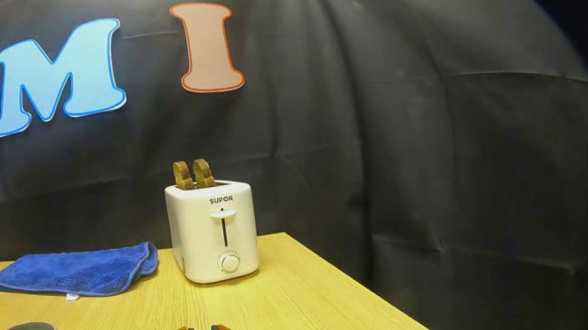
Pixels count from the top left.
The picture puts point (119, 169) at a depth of 56 cm.
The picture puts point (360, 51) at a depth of 65 cm.
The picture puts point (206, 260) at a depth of 39 cm.
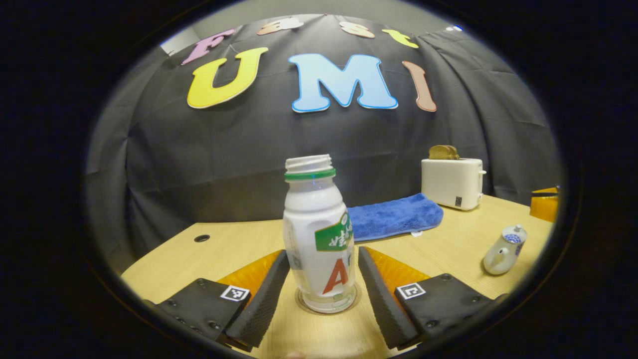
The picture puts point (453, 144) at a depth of 57 cm.
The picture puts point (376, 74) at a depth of 48 cm.
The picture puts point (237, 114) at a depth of 45 cm.
